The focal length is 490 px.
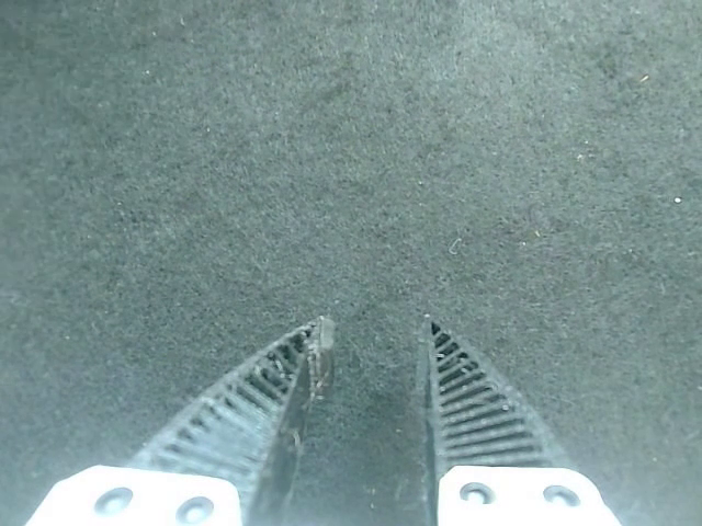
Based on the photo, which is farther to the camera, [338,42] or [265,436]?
[338,42]

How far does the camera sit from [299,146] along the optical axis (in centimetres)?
15.8

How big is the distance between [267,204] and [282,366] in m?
0.059

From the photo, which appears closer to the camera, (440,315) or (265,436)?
(265,436)

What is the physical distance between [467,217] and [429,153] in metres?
0.023

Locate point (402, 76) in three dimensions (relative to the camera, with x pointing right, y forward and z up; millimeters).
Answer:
(12, 157, 59)

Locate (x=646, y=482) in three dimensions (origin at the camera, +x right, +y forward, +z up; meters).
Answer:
(0.076, 0.133, -0.059)

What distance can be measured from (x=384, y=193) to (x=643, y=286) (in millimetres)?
79

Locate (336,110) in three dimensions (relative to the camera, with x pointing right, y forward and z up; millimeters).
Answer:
(-9, 159, 49)

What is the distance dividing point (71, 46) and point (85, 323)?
97mm

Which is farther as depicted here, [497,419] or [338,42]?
[338,42]

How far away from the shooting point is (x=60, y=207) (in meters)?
0.166

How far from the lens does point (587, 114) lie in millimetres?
148

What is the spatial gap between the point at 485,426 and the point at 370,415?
53 millimetres

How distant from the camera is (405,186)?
153 millimetres

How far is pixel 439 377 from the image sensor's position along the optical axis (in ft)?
0.371

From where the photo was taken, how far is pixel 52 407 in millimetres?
156

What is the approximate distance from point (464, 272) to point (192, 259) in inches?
3.36

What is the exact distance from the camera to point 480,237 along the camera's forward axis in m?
0.148

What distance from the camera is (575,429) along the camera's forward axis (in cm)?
13.8

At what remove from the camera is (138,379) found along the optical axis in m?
0.154
